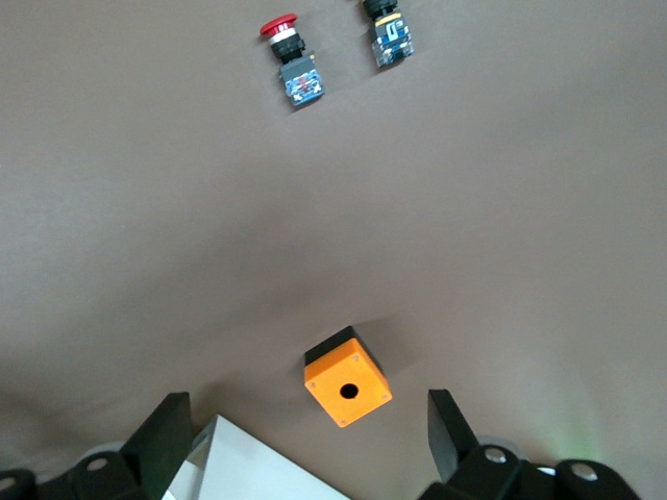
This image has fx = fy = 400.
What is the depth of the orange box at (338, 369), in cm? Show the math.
Physical size ≈ 9.7 cm
Opposite edges: (321, 342), (365, 413)
Size in pixels = sqrt((365 - 321)^2 + (413 - 342)^2) = 84 px
Depth = focal length * physical size / size in pixels = 400 * 9.7 / 84 = 46.2 cm
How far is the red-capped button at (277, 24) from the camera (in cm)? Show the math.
Physical size ≈ 3.7 cm
Opposite edges: (260, 33), (297, 16)
Size in pixels = sqrt((297 - 260)^2 + (33 - 16)^2) = 41 px
Depth = focal length * physical size / size in pixels = 400 * 3.7 / 41 = 36.1 cm
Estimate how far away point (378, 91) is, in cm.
41.8
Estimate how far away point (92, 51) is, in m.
0.384
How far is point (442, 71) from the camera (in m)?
0.417
